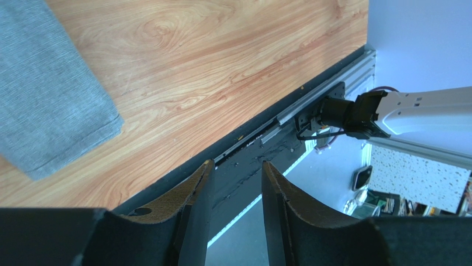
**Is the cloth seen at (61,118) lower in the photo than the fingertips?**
no

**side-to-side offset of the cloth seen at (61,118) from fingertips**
left: 15.1 cm

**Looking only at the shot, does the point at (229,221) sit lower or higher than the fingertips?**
lower

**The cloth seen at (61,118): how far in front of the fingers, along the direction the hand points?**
5.7 cm

